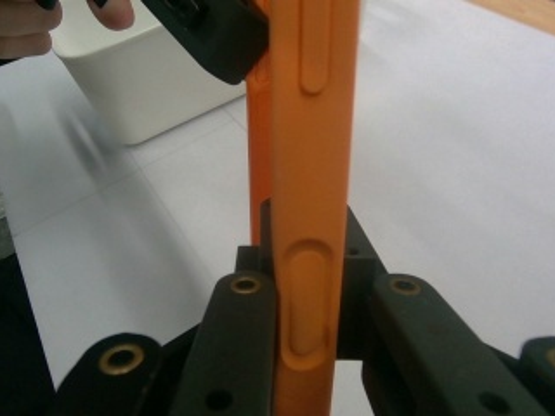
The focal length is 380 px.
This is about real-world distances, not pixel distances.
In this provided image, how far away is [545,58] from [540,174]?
0.15 m

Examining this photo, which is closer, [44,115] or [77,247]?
[77,247]

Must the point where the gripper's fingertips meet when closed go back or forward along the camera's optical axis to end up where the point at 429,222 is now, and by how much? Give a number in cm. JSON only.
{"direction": "forward", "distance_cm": 14.6}

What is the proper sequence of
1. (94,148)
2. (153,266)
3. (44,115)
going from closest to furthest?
(153,266)
(94,148)
(44,115)

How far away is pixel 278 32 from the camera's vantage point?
5.8 cm

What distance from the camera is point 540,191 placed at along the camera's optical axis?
0.27 m

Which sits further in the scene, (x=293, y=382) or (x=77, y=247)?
(x=77, y=247)

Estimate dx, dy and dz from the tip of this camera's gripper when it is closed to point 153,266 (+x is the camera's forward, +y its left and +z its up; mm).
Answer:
(143, 90, -33)

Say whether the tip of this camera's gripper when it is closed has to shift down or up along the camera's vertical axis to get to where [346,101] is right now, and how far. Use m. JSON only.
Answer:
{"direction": "up", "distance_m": 0.024}

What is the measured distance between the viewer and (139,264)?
25.7 centimetres

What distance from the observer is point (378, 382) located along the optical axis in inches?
2.93

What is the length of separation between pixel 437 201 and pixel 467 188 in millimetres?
25

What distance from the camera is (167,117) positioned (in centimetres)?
31.9

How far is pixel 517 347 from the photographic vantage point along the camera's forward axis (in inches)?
8.19

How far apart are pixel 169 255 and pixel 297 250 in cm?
20.6

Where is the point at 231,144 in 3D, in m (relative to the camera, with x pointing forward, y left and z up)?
(0.317, 0.039, 0.053)

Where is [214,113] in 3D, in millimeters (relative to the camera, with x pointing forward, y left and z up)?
(343, 58, 86)

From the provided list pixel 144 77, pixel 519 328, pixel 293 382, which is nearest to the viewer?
pixel 293 382

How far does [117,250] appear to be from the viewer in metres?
0.27

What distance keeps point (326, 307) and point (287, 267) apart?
0.01m

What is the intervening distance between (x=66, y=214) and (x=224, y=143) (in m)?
0.14

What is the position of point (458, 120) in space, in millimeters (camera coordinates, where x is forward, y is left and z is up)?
(313, -148, 72)

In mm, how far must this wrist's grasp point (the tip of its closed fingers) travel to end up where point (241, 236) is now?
155

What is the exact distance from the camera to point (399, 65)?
1.185 ft

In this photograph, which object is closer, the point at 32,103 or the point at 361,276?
the point at 361,276

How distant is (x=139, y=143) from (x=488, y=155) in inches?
11.08

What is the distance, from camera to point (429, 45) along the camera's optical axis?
37.5 cm
